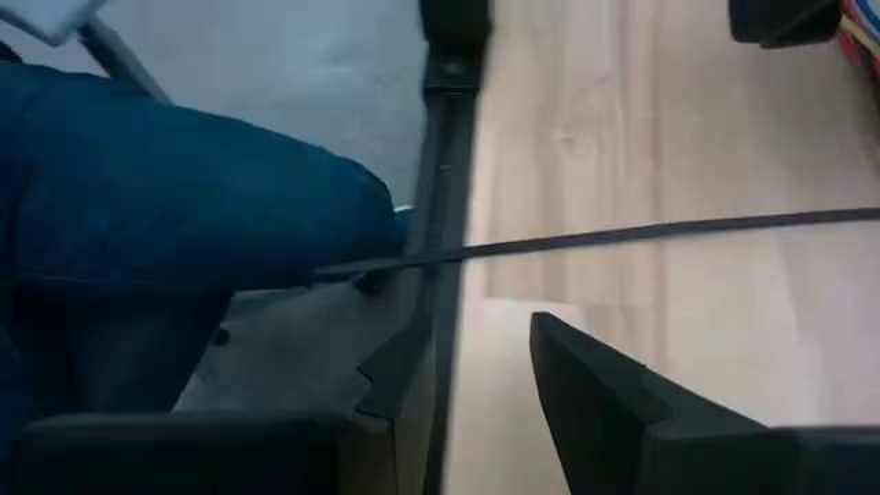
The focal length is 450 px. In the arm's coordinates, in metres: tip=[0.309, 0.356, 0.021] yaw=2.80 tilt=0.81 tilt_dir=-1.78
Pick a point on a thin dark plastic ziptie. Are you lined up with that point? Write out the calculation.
Thin dark plastic ziptie: pixel (697, 227)
Going straight down, the gripper lands at: (489, 349)
Error right in the picture ≈ 0.069 m
Error up in the picture ≈ 0.037 m
Picture right, in the arm's axes = (cos(yaw), sin(yaw)) = (cos(2.80), sin(2.80)) = (-0.942, 0.335)
Picture up, in the arm's axes = (-sin(yaw), cos(yaw)) = (-0.335, -0.942)
Move = error right · picture right + error up · picture up = 0.069 · (-0.942, 0.335) + 0.037 · (-0.335, -0.942) = (-0.077, -0.012) m
Target = tip + move = (0.309, 0.356) + (-0.077, -0.012) = (0.232, 0.344) m
Distance to move = √((-0.077)² + (-0.012)²) = 0.078 m
Lined up (within 0.02 m)? 0.078 ≥ 0.02, so no
